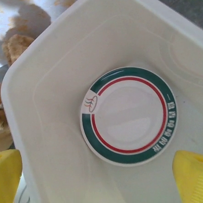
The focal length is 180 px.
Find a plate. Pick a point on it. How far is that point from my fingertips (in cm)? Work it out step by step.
Where the fingertips would meet: pixel (98, 158), depth ≈ 9.3 cm
Plate: pixel (128, 115), depth ≈ 33.5 cm
Forward = object depth - fingertip depth = 33.5 - 9.3 = 24.2 cm
Right of the fingertips ≈ 5.7 cm
Down from the fingertips ≈ 0.9 cm
Straight-line distance = sqrt(forward^2 + right^2 + down^2) = sqrt(24.2^2 + 5.7^2 + 0.9^2) = 24.9 cm
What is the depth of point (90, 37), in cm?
28.9
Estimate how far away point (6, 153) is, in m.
0.08
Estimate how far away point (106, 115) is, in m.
0.34
